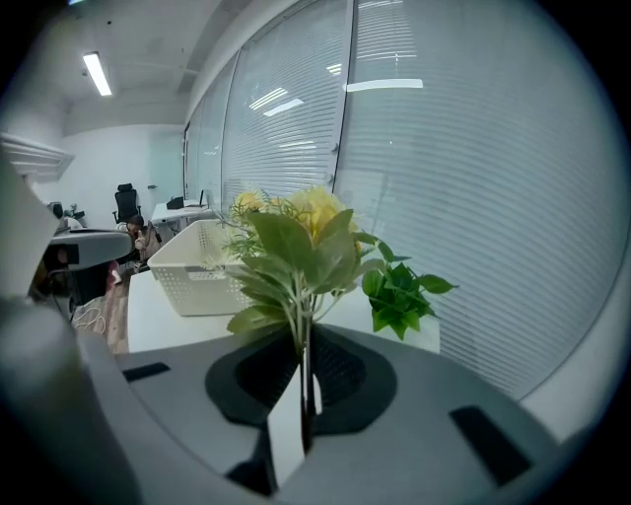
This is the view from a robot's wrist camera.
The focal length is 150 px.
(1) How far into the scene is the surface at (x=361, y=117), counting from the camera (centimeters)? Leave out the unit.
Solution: 36.0
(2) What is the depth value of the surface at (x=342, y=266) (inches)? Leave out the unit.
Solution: 3.6
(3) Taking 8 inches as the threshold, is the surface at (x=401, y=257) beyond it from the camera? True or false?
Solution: true
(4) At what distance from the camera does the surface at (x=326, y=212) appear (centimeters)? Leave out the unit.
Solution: 11.4
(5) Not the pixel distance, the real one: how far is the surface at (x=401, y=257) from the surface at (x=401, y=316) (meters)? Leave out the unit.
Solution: 0.143
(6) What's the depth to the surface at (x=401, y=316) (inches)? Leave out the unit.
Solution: 8.7
